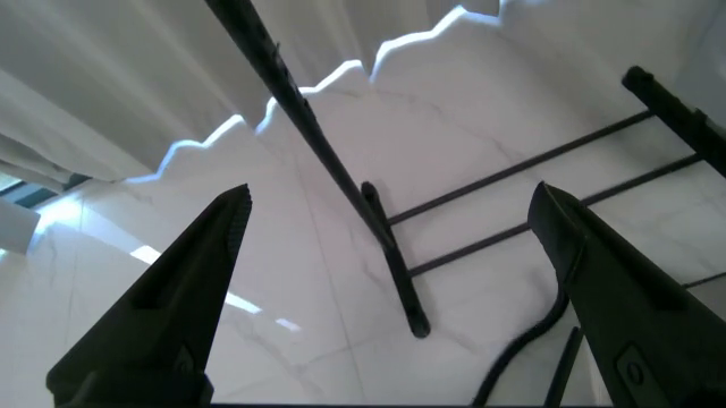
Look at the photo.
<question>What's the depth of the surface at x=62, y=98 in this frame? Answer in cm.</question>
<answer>97.1cm</answer>
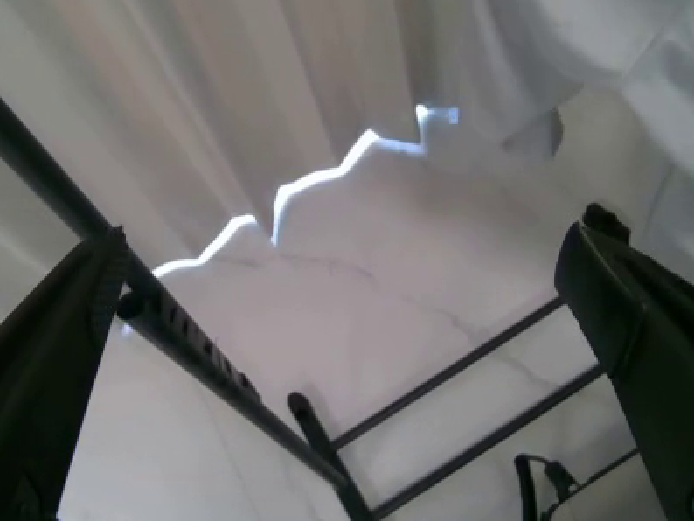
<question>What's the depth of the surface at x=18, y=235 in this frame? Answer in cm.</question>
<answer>101.1cm</answer>
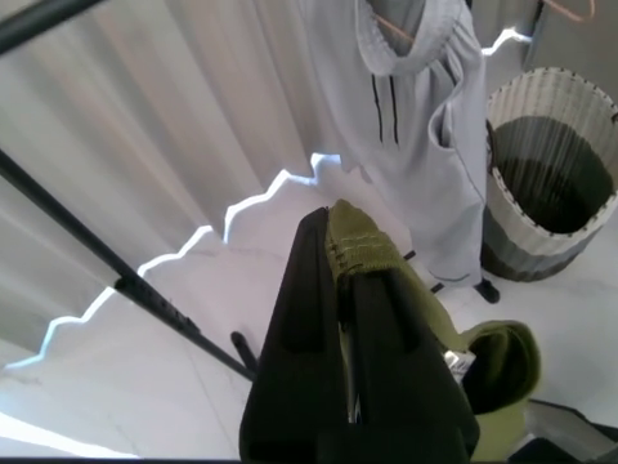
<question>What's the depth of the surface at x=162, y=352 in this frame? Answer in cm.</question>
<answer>139.3cm</answer>
